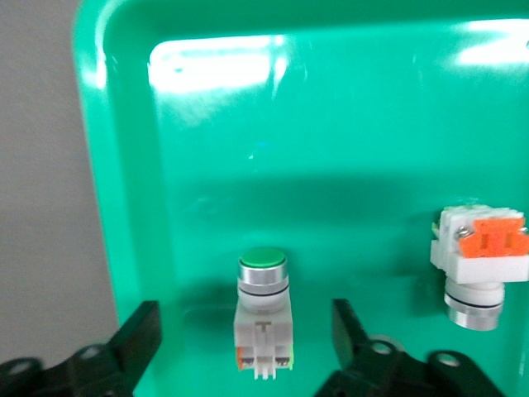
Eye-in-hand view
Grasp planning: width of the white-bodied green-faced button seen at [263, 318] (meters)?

About 0.030 m across.

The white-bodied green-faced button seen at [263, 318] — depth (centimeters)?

Depth: 16.4 cm.

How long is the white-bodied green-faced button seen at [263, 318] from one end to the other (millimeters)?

That's around 68 mm.

